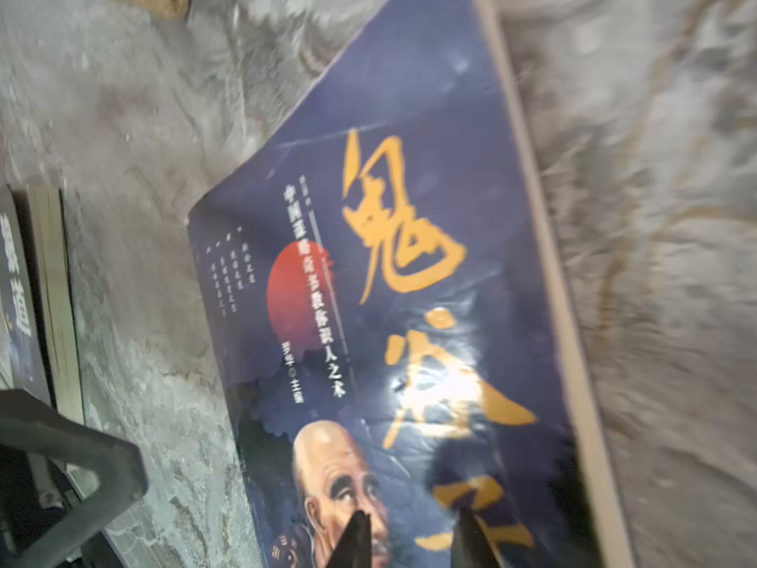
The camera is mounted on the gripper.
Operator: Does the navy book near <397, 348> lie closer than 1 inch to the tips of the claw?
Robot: no
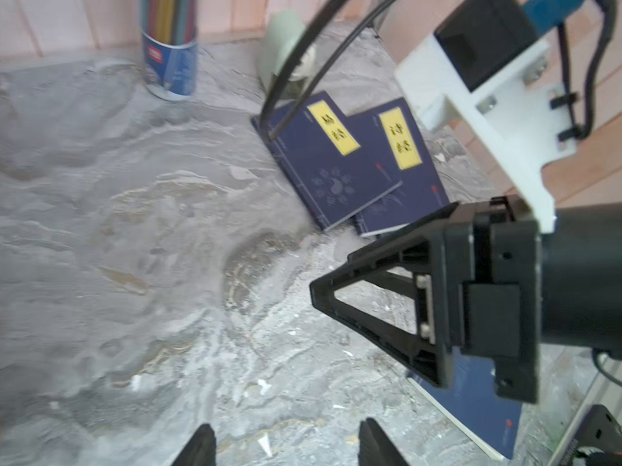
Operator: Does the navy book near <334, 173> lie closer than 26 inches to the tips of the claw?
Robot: yes
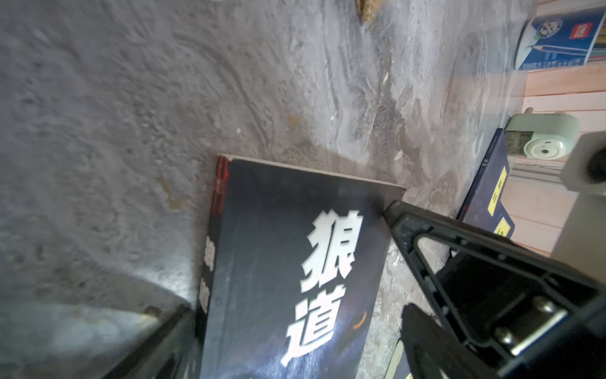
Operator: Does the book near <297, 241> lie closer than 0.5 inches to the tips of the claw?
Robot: no
